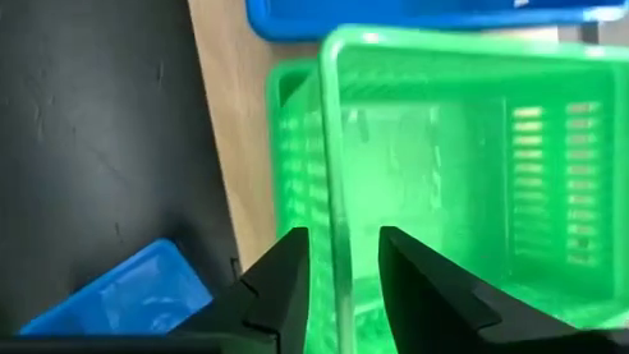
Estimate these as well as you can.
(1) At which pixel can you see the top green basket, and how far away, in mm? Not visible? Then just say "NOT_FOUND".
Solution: <469, 194>, 214 mm
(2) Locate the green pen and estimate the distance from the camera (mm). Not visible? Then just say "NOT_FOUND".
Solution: NOT_FOUND
